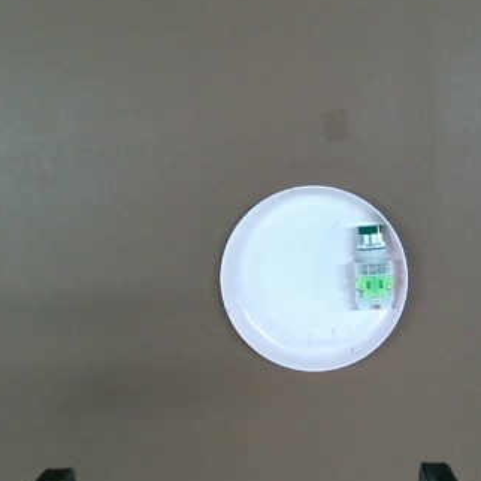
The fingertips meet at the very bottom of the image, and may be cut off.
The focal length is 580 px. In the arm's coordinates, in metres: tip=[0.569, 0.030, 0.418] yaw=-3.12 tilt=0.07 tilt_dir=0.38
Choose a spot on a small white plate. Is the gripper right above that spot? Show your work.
Small white plate: at (292, 248)
Where the gripper would land: (307, 272)
Gap right in the image ≈ -0.015 m
Gap up in the image ≈ 0.024 m
Image right, in the arm's axes = (cos(yaw), sin(yaw)) = (cos(-3.12), sin(-3.12)) = (-1.000, -0.022)
Image up, in the arm's axes = (-sin(yaw), cos(yaw)) = (0.022, -1.000)
Move = gap right × image right + gap up × image up = -0.015 × (-1.000, -0.022) + 0.024 × (0.022, -1.000) = (0.016, -0.024) m
Target = tip + move = (0.569, 0.030) + (0.016, -0.024) = (0.585, 0.006) m
Distance to move = √(0.016² + (-0.024)²) = 0.029 m
Lined up (within 0.02 m)? 0.029 ≥ 0.02, so no
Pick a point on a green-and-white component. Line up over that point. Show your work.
Green-and-white component: at (371, 268)
Where the gripper would land: (307, 272)
Gap right in the image ≈ 0.061 m
Gap up in the image ≈ 0.007 m
Image right, in the arm's axes = (cos(yaw), sin(yaw)) = (cos(-3.12), sin(-3.12)) = (-1.000, -0.022)
Image up, in the arm's axes = (-sin(yaw), cos(yaw)) = (0.022, -1.000)
Move = gap right × image right + gap up × image up = 0.061 × (-1.000, -0.022) + 0.007 × (0.022, -1.000) = (-0.061, -0.008) m
Target = tip + move = (0.569, 0.030) + (-0.061, -0.008) = (0.508, 0.022) m
Distance to move = √((-0.061)² + (-0.008)²) = 0.062 m
Already lined up (within 0.02 m)? 0.062 ≥ 0.02, so no
